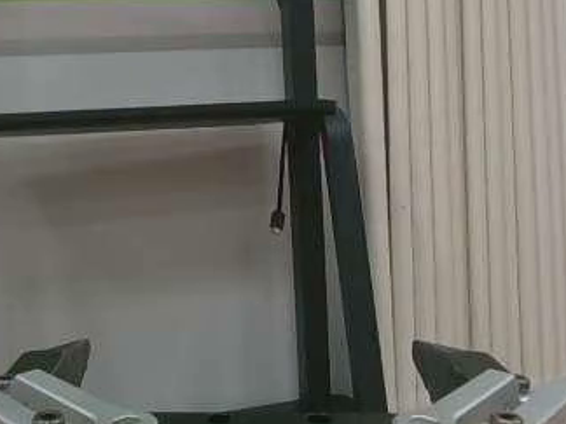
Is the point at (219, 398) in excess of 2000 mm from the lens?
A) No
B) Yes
A
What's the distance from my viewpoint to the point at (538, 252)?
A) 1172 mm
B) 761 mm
A
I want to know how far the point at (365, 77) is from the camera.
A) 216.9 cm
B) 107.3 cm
B
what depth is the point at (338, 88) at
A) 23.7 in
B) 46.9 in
B
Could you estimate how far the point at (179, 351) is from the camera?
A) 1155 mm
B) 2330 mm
A
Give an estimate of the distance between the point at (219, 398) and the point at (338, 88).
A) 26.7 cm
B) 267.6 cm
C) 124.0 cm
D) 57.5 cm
D
